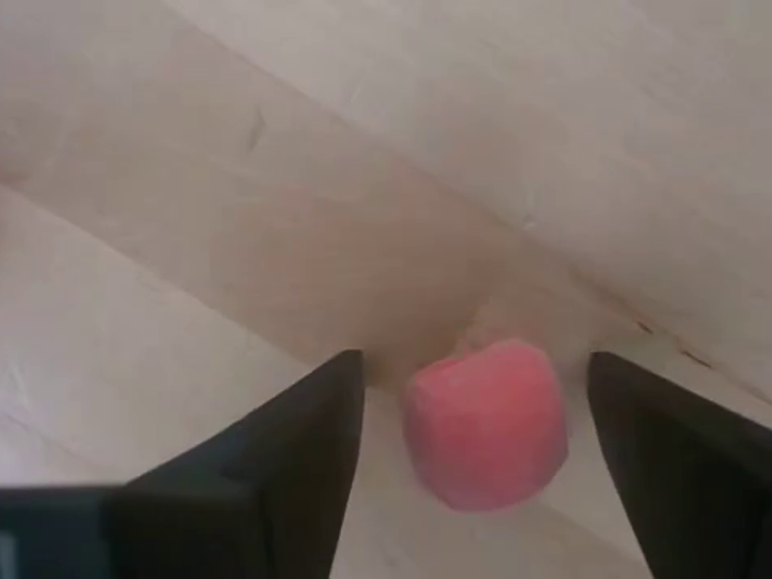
Operator: tell me up or down in the wrist image to point at the pink berry
Robot: Down, toward the pink berry.
